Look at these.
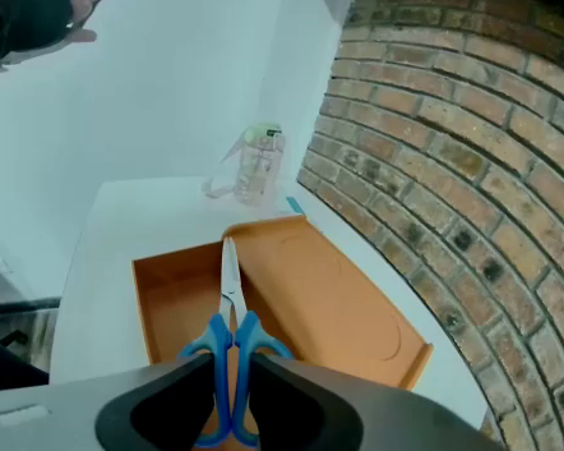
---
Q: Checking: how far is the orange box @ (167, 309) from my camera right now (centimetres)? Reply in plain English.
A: It's roughly 18.4 cm from the lens.
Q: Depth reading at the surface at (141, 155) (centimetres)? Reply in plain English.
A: 44.0 cm from the camera.
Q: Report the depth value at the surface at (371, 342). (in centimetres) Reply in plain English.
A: It's roughly 16.6 cm from the lens.
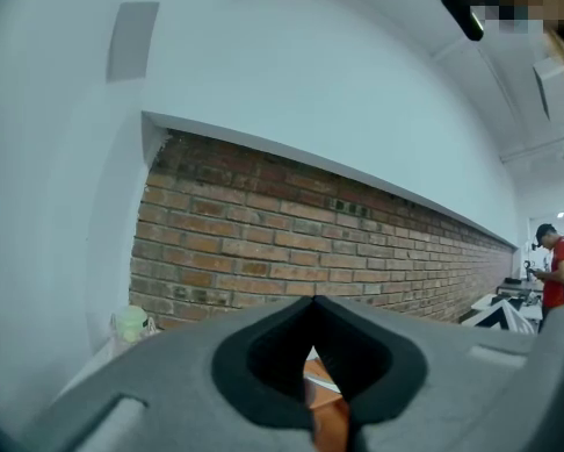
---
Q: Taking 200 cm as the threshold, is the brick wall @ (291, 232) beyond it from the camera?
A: No
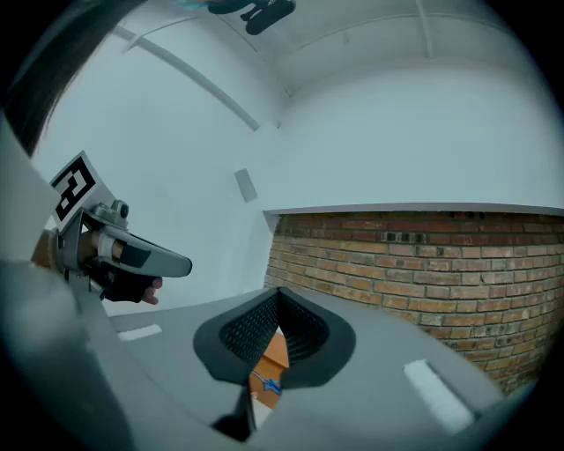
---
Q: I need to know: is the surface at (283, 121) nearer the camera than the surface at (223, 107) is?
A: No
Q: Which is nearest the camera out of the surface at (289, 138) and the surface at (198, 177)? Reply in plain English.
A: The surface at (198, 177) is closer to the camera.
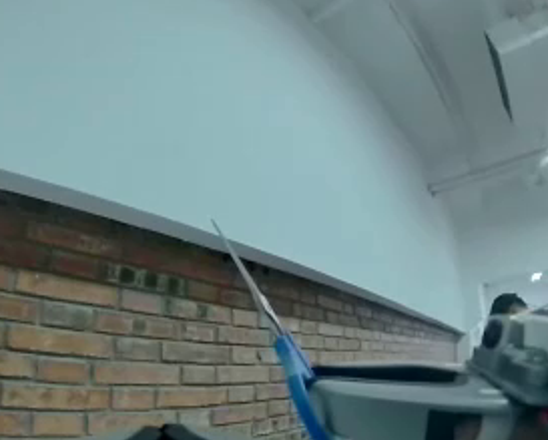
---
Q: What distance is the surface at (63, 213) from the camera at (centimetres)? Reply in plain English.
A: 56.6 cm from the camera.
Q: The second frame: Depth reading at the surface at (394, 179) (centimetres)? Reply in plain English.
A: The depth is 61.9 cm.
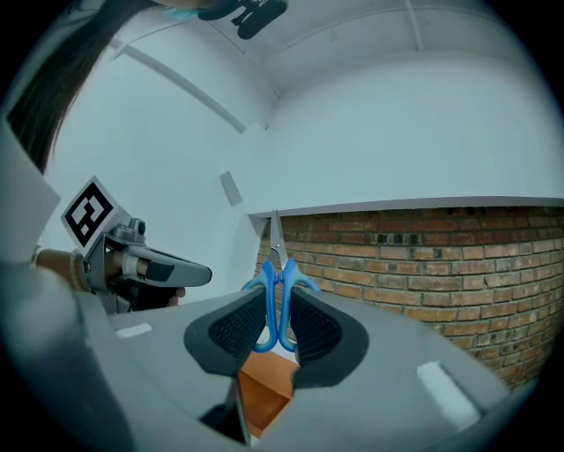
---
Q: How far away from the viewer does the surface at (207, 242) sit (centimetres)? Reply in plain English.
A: 77.2 cm.
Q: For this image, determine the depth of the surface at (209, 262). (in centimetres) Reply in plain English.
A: Roughly 76.6 cm.
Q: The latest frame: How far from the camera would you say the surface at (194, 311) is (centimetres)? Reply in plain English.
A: That's 5.8 cm.
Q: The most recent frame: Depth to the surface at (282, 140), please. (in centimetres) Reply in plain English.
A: 92.1 cm or so.
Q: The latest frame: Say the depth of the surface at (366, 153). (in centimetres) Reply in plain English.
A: The depth is 49.7 cm.
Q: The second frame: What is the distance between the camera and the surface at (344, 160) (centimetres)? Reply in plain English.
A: The depth is 55.6 cm.
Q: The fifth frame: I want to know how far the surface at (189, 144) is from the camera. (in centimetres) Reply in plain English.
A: 70.4 cm.
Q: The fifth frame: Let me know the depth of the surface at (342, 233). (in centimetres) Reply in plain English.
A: Estimated at 61.2 cm.
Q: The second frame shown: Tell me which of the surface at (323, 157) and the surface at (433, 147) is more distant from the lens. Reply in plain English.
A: The surface at (433, 147) is the more distant one.
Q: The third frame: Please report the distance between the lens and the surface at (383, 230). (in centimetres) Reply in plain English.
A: About 56.0 cm from the camera.
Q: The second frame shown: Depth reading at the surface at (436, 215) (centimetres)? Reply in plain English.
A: Maybe 91.9 cm.
